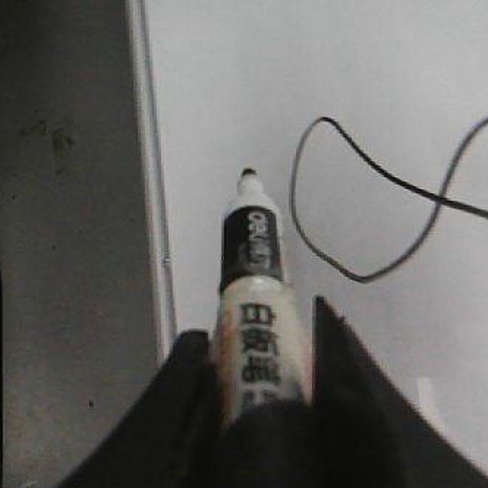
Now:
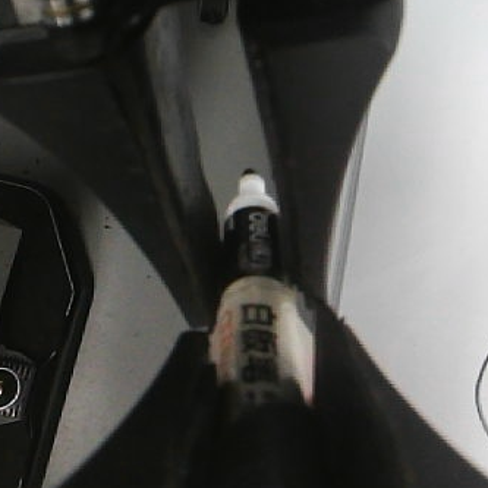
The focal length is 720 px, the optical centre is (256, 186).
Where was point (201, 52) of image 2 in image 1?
[43, 5]
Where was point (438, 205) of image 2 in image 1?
[226, 43]
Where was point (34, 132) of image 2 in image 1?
moved
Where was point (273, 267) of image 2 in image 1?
moved
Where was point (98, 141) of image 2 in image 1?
moved
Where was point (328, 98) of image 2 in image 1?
out of view
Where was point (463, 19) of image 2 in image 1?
out of view
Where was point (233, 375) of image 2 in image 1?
on the gripper
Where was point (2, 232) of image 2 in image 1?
out of view
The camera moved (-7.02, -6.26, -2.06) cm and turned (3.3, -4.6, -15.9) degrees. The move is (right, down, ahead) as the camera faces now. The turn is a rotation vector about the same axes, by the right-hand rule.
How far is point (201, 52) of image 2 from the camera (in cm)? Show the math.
Match in image 1: (43, 5)
Lens distortion: small
Without the rotation = (43, 5) rotated by (-3.3, 4.6, 15.9) degrees = (156, 9)
Disparity in x = 156 - 201 = -45 px
Pixels from centre = 156 - 256 = -100 px
Depth = (focal length * move right - pixels from centre * move ahead) / disparity = (720 * (-7.02) - (-100) * (-2.06)) / (-45) = (-5054.4 - 206) / (-45) = -5260.4 / (-45) = 116.9 cm
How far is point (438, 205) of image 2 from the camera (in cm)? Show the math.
Match in image 1: (226, 43)
Lens distortion: small
Without the rotation = (226, 43) rotated by (-3.3, 4.6, 15.9) degrees = (317, 90)
Disparity in x = 317 - 438 = -121 px
Pixels from centre = 317 - 256 = 61 px
Depth = (focal length * move right - pixels from centre * move ahead) / disparity = (720 * (-7.02) - 61 * (-2.06)) / (-121) = (-5054.4 - (-125.66)) / (-121) = -4928.74 / (-121) = 40.7 cm
